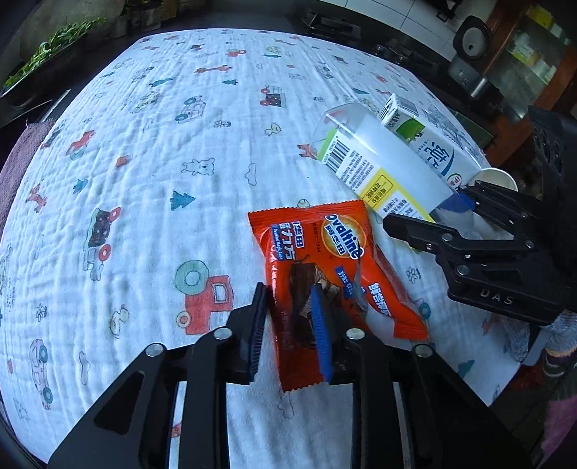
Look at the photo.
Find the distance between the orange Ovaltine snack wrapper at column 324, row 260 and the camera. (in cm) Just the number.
13.6

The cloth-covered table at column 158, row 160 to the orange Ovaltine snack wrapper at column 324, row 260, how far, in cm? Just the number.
14.9

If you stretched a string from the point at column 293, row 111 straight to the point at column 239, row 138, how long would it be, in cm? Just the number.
7.7

